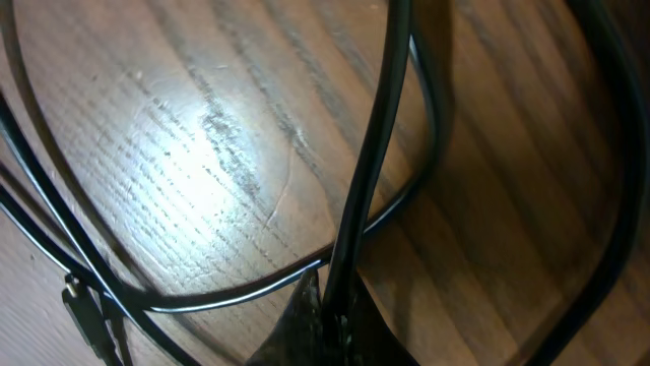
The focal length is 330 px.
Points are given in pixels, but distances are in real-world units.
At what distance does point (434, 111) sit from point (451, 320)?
0.220 ft

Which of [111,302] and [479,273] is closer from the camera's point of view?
[479,273]

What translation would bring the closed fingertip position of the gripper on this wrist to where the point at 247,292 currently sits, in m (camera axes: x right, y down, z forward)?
(-0.025, 0.003, 0.017)

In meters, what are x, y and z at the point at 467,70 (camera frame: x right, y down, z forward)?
(0.036, -0.027, 0.081)

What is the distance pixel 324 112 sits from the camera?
0.291 feet

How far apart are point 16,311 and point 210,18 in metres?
0.14

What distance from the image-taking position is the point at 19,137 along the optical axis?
0.10m

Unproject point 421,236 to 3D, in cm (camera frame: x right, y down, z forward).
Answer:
(2.9, 1.6, 9.7)

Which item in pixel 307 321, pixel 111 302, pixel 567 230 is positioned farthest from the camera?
pixel 111 302

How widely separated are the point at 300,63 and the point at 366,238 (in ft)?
0.17

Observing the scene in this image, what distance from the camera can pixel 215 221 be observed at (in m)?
0.10

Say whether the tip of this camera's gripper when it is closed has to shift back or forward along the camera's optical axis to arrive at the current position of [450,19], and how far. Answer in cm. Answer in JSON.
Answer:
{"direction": "back", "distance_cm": 1.7}

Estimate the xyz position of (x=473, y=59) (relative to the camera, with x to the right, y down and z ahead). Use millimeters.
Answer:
(37, -30, 80)

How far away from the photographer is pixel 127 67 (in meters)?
0.09

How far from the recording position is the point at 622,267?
0.09 meters

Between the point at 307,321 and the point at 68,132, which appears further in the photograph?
the point at 68,132

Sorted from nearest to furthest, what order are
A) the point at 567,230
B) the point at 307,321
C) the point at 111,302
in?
the point at 307,321 → the point at 567,230 → the point at 111,302

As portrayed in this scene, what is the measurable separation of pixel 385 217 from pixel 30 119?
0.11m

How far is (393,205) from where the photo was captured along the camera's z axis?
94 mm

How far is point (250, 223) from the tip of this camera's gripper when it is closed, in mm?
32

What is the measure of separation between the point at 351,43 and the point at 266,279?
0.08 meters

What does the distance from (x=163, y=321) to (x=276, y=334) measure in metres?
0.08

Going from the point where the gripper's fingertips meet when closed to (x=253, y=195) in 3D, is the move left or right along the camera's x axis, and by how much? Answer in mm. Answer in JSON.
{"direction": "left", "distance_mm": 21}

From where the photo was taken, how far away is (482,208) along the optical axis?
0.09 m

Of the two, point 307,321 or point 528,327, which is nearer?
point 307,321

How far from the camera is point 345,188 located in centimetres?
9.5

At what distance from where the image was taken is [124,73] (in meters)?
0.09
